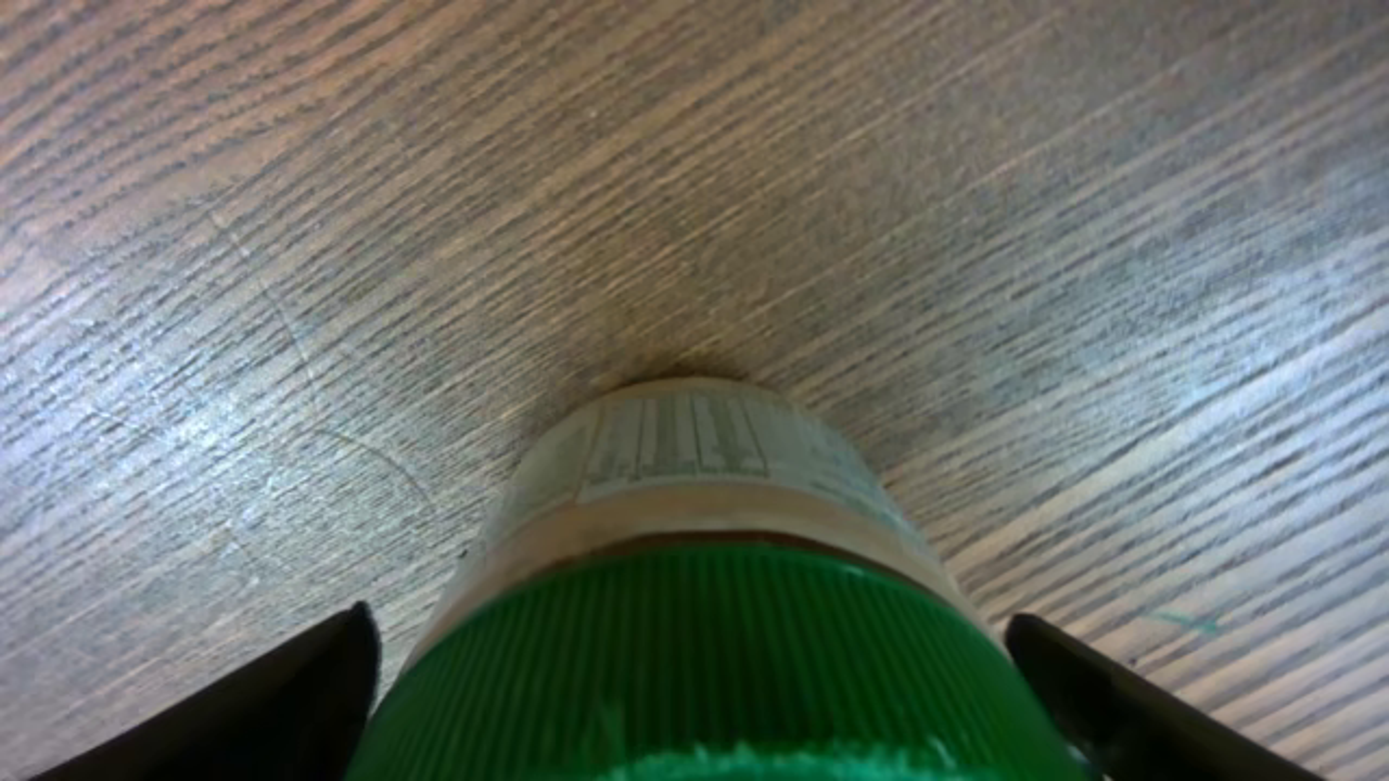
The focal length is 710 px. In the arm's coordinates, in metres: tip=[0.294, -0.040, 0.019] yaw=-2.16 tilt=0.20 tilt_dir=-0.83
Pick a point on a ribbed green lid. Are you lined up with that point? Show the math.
Ribbed green lid: pixel (702, 660)
Where the gripper would land: (679, 540)
Error right in the picture ~ 0.000 m
Error up in the picture ~ 0.020 m (measured parallel to the ground, though from here the point appears below the landing spot)
Picture right, in the arm's axes = (cos(yaw), sin(yaw)) = (cos(-2.16), sin(-2.16)) = (-0.556, -0.831)
Picture up, in the arm's axes = (-sin(yaw), cos(yaw)) = (0.831, -0.556)
Move = error right * picture right + error up * picture up = 0.000 * (-0.556, -0.831) + 0.020 * (0.831, -0.556) = (0.017, -0.011) m
Target = tip + move = (0.294, -0.040) + (0.017, -0.011) = (0.311, -0.051) m
Distance to move = sqrt(0.017**2 + (-0.011)**2) = 0.02025 m
Lined up (within 0.02 m)? 0.02025 >= 0.02, so no
